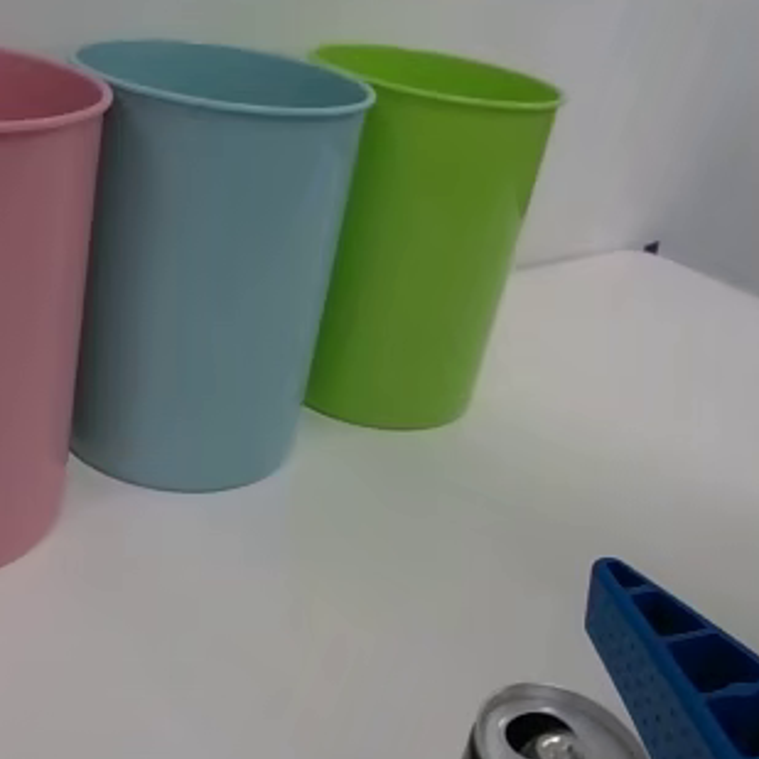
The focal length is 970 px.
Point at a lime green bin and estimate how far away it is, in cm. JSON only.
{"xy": [443, 185], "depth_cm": 56.9}
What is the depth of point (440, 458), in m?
0.622
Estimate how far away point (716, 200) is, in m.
1.132
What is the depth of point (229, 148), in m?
0.459
